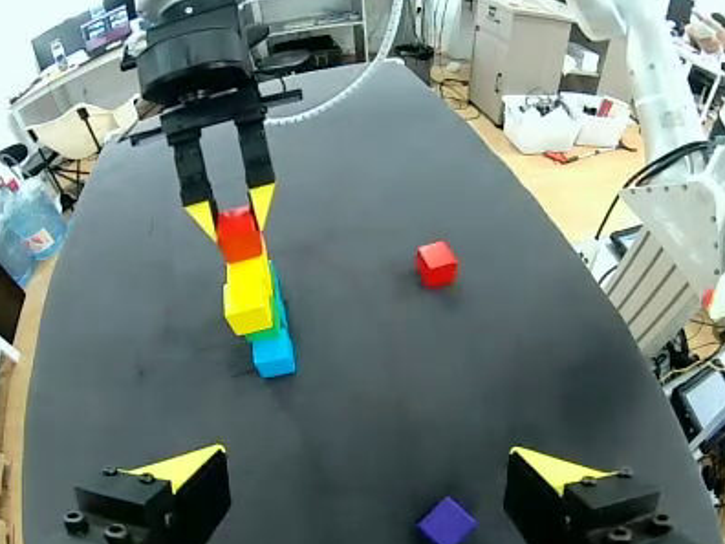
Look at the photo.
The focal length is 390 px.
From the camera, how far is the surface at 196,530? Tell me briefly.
From the viewpoint of this photo, the surface at 196,530 is 2.9 inches away.
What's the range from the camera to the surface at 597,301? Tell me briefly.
In camera coordinates, the surface at 597,301 has a depth of 14.3 inches.
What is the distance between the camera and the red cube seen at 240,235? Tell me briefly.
In camera coordinates, the red cube seen at 240,235 has a depth of 11.3 inches.
